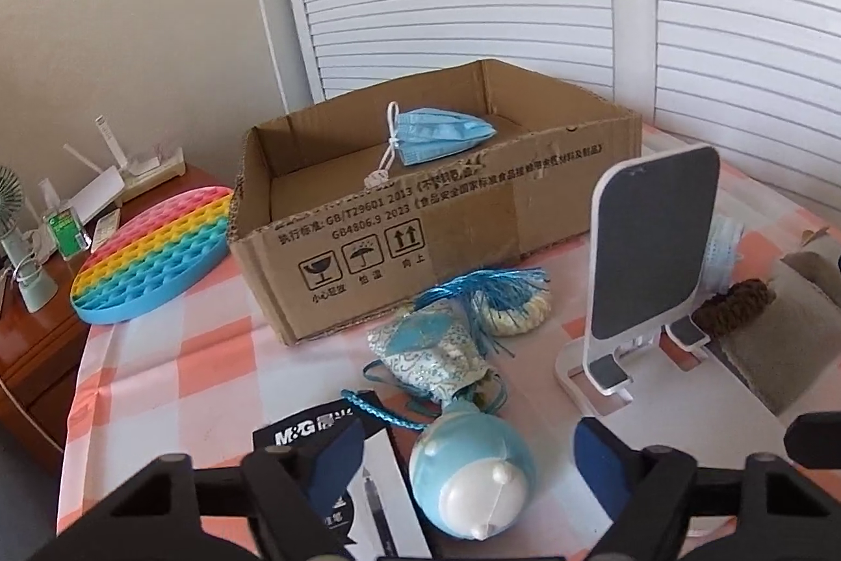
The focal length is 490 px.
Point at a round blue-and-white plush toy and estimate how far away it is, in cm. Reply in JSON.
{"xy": [474, 468], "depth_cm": 15.6}
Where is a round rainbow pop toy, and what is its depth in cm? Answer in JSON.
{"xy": [174, 242], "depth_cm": 37.7}
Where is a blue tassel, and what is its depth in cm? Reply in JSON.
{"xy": [506, 288], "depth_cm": 26.8}
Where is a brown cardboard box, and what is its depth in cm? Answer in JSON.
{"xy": [329, 253], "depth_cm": 24.6}
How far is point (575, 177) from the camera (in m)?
0.281
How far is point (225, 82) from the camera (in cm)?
83.8
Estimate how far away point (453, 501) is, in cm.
15.6
